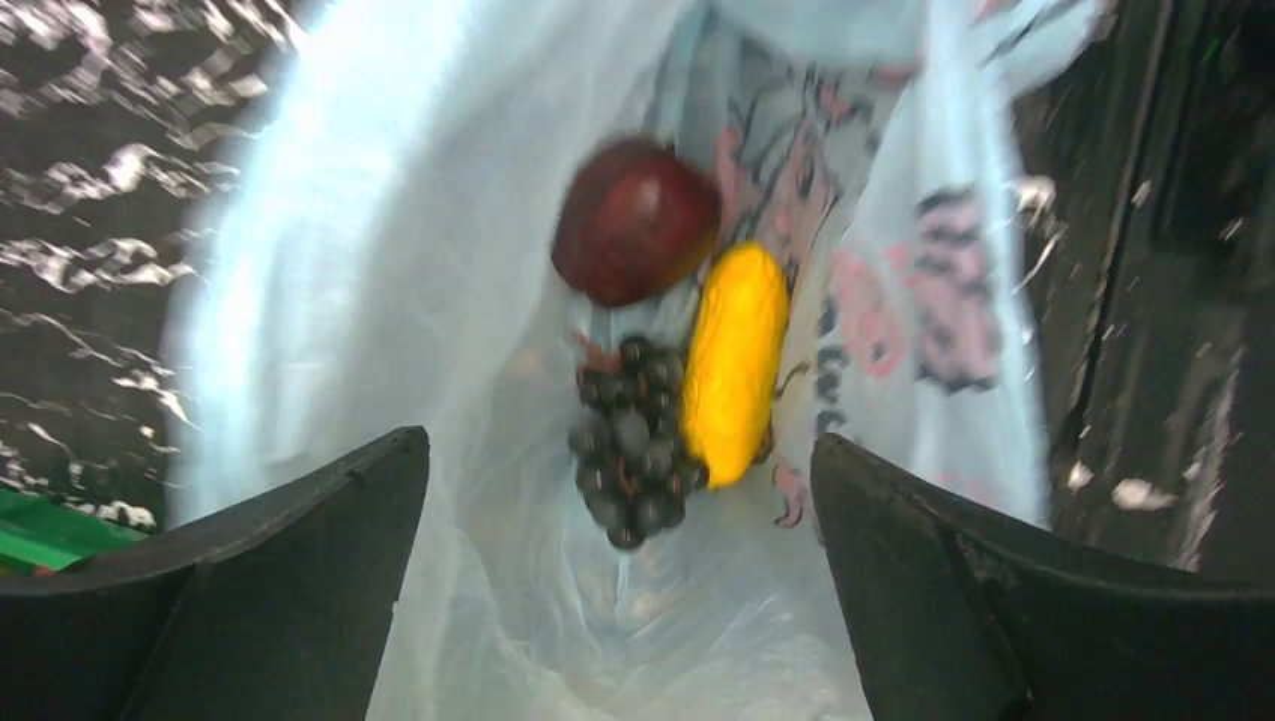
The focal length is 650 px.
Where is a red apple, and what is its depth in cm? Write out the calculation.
Location: (635, 241)
Edges: (585, 293), (680, 162)
Size in the image = sqrt((680 - 585)**2 + (293 - 162)**2) = 162 px
Physical size ~ 7.5 cm
Distance from the camera = focal length * physical size / size in the image = 650 * 7.5 / 162 = 30.1 cm
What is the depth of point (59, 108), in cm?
37.9
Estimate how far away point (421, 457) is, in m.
0.147
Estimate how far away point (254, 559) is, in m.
0.080
